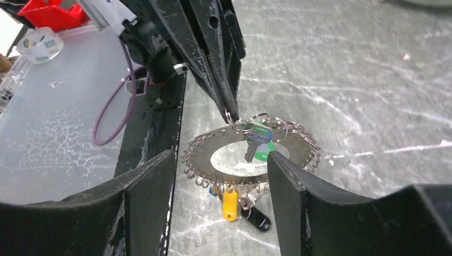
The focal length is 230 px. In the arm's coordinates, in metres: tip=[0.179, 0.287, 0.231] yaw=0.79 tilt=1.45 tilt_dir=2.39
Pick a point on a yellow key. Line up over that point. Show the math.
Yellow key: pixel (228, 205)
Spot straight below the gripper: (257, 221)
Offset right in the image: about -0.039 m
Offset up in the image: about 0.021 m
Image right, in the arm's axes = (cos(yaw), sin(yaw)) = (cos(0.79), sin(0.79)) = (0.704, 0.710)
Image up, in the arm's axes = (-sin(yaw), cos(yaw)) = (-0.710, 0.704)
Move = offset right * image right + offset up * image up = -0.039 * (0.704, 0.710) + 0.021 * (-0.710, 0.704) = (-0.042, -0.013) m
Target = tip + move = (0.179, 0.287) + (-0.042, -0.013) = (0.137, 0.274) m
Length of the move = sqrt((-0.042)^2 + (-0.013)^2) = 0.044 m
Lined up before moving (within 0.02 m)? 0.044 >= 0.02, so no
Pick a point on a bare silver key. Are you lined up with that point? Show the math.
Bare silver key: pixel (259, 135)
Spot straight below the gripper: (257, 221)
Offset right in the image: about 0.024 m
Offset up in the image: about 0.036 m
Image right, in the arm's axes = (cos(yaw), sin(yaw)) = (cos(0.79), sin(0.79)) = (0.704, 0.710)
Image up, in the arm's axes = (-sin(yaw), cos(yaw)) = (-0.710, 0.704)
Move = offset right * image right + offset up * image up = 0.024 * (0.704, 0.710) + 0.036 * (-0.710, 0.704) = (-0.009, 0.042) m
Target = tip + move = (0.179, 0.287) + (-0.009, 0.042) = (0.170, 0.329) m
Length of the move = sqrt((-0.009)^2 + 0.042^2) = 0.043 m
Lined up (within 0.02 m)? 0.043 >= 0.02, so no
